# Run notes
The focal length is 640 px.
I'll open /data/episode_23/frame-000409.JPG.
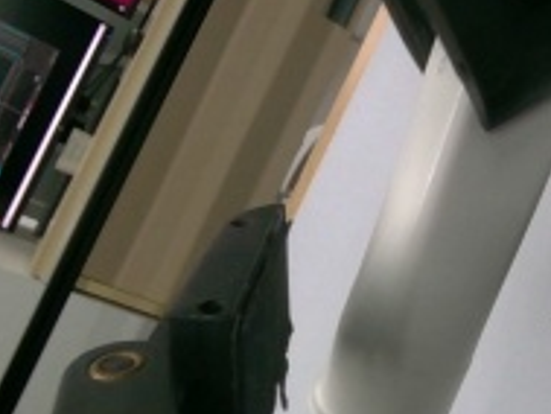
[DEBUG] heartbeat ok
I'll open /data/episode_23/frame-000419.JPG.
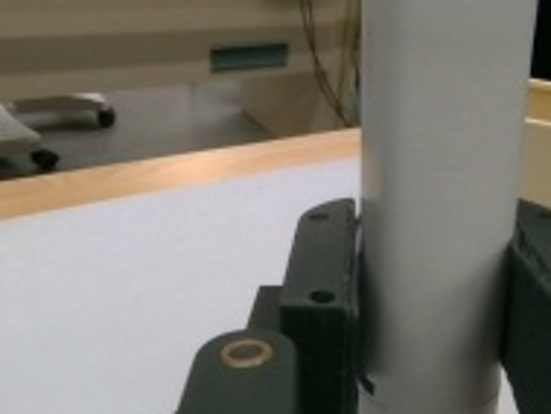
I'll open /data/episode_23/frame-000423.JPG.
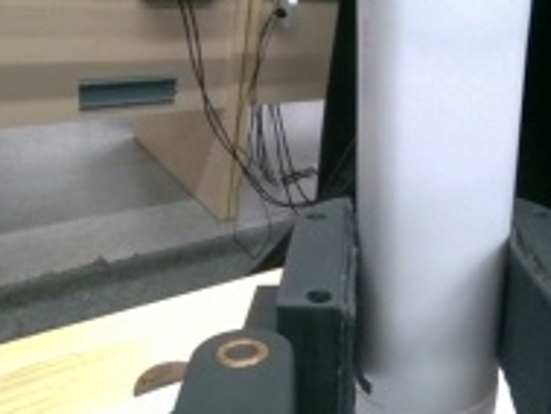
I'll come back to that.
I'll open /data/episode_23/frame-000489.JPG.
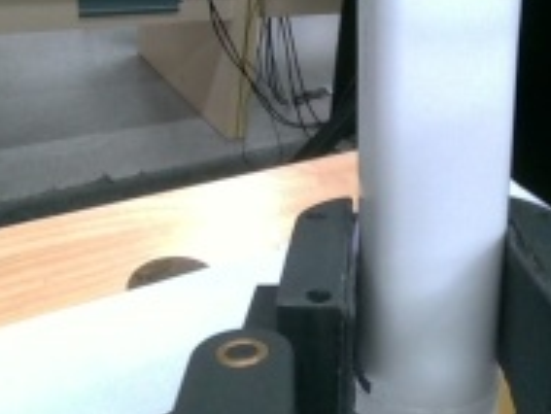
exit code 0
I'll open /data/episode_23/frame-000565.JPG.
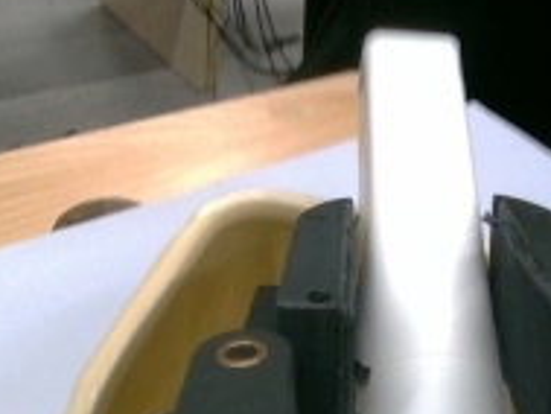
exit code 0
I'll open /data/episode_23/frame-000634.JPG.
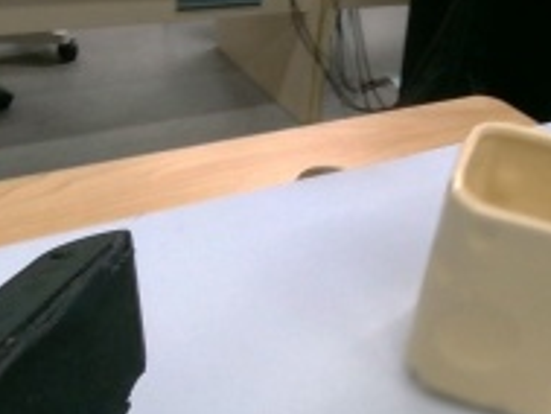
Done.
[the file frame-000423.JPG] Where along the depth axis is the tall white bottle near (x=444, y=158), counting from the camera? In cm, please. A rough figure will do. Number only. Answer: 8
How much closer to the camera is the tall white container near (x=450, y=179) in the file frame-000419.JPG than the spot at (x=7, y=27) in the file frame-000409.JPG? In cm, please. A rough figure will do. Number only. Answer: 168
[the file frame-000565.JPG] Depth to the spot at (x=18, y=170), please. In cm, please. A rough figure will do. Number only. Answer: 36
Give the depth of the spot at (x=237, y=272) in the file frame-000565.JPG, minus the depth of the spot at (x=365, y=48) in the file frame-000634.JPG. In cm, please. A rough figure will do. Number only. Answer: -178
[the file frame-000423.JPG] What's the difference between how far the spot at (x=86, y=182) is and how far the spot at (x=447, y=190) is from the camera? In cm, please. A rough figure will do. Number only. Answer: 176
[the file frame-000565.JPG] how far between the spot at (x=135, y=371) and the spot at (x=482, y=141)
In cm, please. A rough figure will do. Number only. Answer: 32
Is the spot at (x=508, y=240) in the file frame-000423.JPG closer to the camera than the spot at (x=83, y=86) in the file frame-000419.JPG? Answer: yep
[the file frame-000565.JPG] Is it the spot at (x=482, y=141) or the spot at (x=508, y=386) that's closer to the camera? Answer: spot at (x=508, y=386)
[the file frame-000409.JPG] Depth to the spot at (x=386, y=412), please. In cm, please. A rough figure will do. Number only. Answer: 10
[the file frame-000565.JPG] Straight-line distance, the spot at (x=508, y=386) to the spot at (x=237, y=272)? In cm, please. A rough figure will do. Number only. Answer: 8
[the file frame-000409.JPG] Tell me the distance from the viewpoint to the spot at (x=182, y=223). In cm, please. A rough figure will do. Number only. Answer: 150
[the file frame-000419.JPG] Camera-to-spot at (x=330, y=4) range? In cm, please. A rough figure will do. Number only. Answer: 163
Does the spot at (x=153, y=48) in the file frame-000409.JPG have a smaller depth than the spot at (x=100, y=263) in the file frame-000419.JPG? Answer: nope
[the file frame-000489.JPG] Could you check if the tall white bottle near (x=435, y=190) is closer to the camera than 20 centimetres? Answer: yep
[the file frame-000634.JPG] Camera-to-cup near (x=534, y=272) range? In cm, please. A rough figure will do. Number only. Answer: 23
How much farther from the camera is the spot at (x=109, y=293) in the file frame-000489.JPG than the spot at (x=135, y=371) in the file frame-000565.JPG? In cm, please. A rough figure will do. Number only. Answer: 23
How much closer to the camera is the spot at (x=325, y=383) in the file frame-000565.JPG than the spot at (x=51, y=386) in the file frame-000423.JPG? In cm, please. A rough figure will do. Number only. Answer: 31
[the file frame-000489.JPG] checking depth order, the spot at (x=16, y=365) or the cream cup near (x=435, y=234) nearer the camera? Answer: cream cup near (x=435, y=234)
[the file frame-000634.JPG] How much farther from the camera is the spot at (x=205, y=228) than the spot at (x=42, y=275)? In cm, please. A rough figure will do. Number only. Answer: 30
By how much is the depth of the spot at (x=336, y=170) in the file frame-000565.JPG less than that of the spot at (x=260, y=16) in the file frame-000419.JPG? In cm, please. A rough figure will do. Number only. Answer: 123
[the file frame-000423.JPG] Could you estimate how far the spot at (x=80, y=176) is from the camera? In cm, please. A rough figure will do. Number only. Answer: 187
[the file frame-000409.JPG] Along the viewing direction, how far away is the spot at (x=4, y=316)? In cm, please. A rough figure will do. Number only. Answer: 142
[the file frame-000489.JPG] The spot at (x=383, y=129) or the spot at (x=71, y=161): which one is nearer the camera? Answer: spot at (x=383, y=129)
